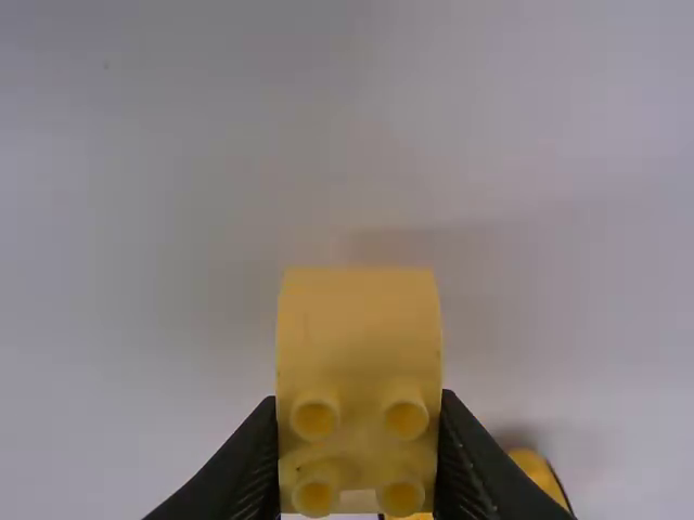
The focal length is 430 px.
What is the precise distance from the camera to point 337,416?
0.077m

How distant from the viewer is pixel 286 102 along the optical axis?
0.309 ft

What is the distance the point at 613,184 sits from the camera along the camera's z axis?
11.3 cm

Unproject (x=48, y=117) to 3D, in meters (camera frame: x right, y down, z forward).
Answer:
(-0.066, -0.031, 0.090)

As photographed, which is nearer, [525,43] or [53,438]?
[525,43]

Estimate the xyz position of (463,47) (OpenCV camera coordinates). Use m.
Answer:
(0.024, -0.048, 0.094)

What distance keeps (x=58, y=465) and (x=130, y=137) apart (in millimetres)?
109

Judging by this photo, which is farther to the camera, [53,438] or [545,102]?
[53,438]

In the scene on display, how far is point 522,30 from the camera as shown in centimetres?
9.4

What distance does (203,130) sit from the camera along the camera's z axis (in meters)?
0.095

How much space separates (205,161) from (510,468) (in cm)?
8.7

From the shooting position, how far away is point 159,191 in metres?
0.099

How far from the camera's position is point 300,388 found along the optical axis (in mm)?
79

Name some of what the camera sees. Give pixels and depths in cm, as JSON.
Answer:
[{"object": "studded yellow block", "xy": [358, 337], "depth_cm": 7.9}]

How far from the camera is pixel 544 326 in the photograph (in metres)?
0.132

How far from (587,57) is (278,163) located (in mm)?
76

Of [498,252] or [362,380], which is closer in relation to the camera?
[362,380]

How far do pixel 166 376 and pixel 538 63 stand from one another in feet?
0.421
